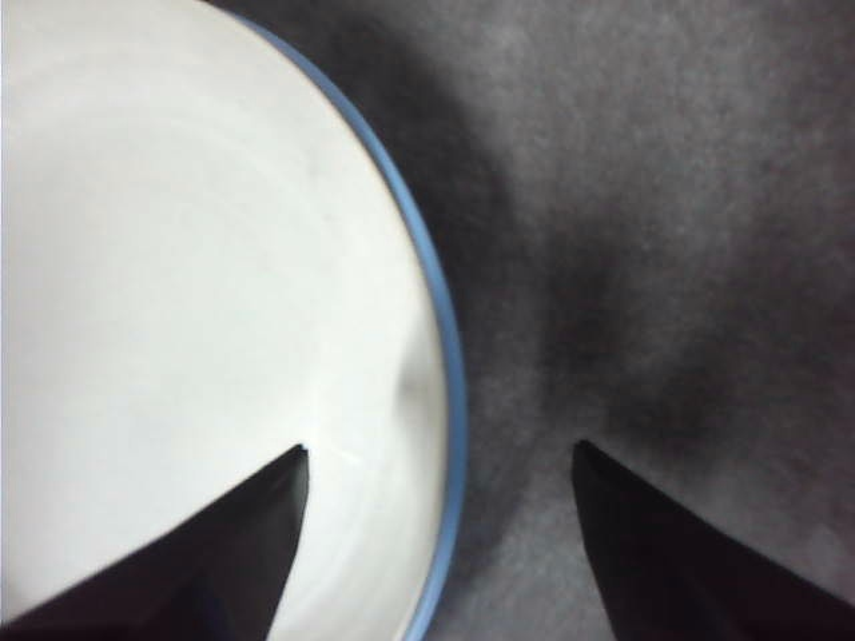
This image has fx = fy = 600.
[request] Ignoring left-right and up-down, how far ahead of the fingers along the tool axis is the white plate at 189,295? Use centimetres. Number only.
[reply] 5.0
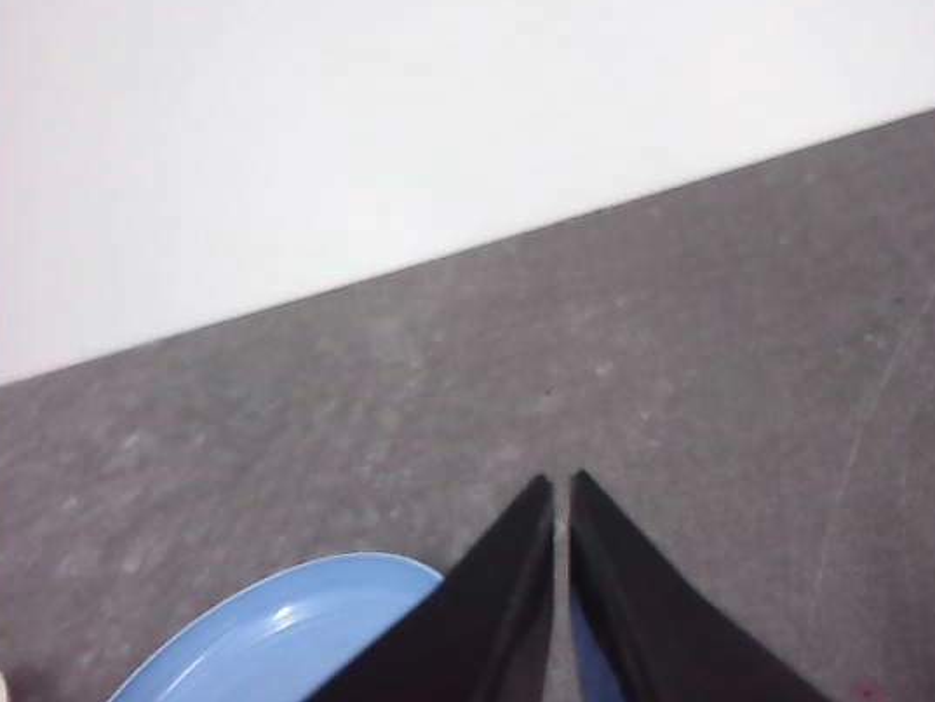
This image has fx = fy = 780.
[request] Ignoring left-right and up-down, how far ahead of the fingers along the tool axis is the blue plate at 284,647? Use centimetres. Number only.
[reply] 20.3
